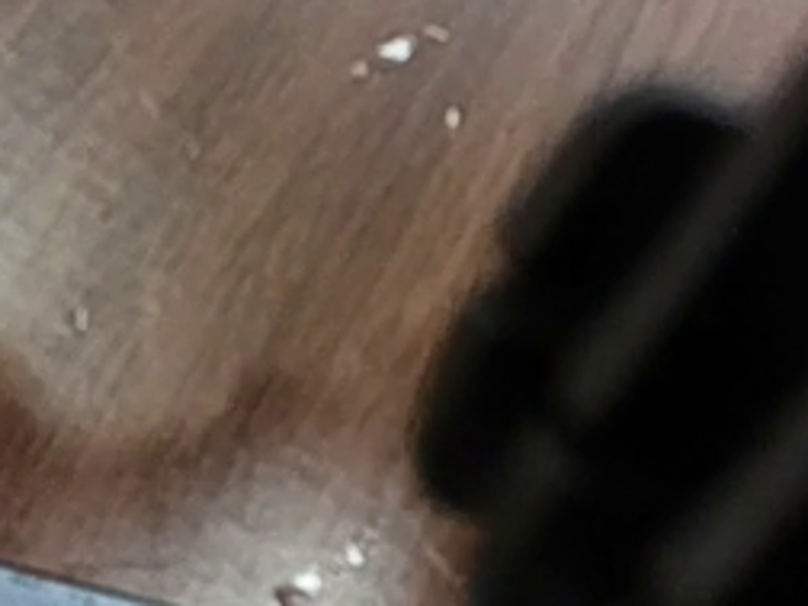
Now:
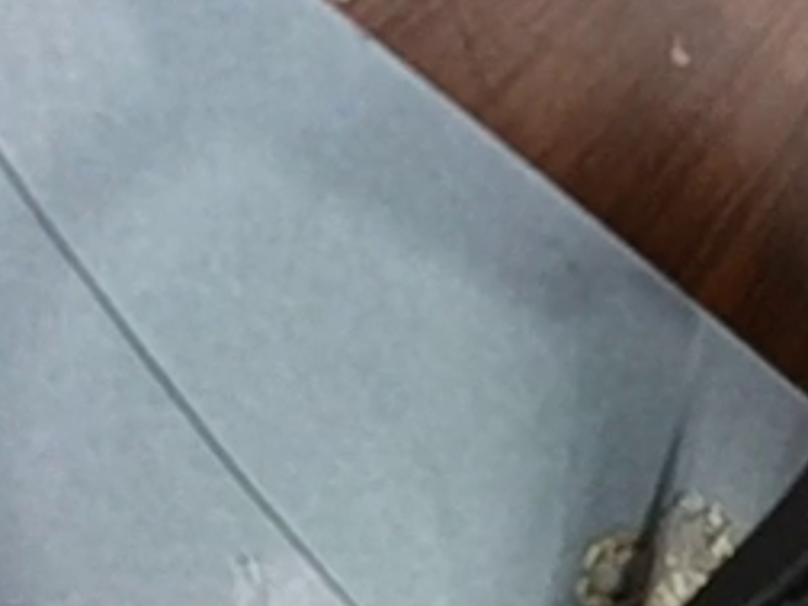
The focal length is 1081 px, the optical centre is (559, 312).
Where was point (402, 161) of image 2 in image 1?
out of view
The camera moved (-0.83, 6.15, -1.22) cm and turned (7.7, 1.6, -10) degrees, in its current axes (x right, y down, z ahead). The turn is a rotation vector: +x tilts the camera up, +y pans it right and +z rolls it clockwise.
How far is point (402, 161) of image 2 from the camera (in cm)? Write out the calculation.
Same point in image 1: out of view, so can't triangulate
Depth by eye ≈ 9.7 cm
